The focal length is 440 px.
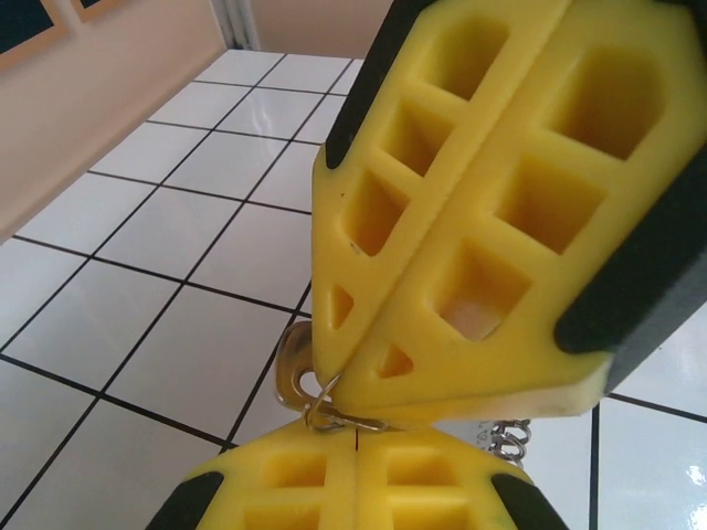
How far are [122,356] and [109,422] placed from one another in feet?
0.160

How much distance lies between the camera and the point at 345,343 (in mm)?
64

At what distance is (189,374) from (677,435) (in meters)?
0.295

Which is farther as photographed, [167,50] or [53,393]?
[167,50]

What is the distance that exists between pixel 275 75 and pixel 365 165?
56.2cm

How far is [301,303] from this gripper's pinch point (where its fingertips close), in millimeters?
234

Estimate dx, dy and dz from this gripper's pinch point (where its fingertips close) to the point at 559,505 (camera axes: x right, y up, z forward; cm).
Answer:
(10.6, -8.9, 13.0)

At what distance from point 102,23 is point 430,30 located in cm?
57.6

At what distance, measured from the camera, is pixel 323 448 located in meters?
0.072

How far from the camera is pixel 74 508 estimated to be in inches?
9.63

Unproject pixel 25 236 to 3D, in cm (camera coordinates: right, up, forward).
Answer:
(-30.3, 2.9, 40.3)

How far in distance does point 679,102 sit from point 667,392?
11.00 inches

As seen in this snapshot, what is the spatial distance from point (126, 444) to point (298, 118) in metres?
0.366

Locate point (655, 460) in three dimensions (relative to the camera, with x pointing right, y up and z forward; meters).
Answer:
(0.163, -0.104, 0.232)

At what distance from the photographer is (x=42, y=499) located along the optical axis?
249 mm

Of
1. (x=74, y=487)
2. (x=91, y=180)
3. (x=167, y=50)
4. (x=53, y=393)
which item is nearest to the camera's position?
(x=74, y=487)

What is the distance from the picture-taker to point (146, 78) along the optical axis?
22.06 inches

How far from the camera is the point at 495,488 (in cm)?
6.0

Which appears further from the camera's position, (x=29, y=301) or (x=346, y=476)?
(x=29, y=301)

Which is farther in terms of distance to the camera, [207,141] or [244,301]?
[207,141]

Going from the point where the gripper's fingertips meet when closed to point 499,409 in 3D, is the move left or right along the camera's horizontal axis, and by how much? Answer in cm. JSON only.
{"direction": "right", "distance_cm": 1.8}

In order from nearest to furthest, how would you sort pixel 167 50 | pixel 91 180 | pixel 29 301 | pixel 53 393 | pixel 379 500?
pixel 379 500 → pixel 53 393 → pixel 29 301 → pixel 91 180 → pixel 167 50

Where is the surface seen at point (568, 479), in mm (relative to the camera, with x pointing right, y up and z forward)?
(116, -113, 230)

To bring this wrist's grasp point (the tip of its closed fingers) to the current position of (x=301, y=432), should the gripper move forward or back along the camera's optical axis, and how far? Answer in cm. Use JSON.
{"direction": "back", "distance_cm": 1.7}

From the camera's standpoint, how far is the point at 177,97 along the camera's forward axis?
0.552 meters

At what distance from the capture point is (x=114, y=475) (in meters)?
0.254

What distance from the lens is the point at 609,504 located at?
0.221m
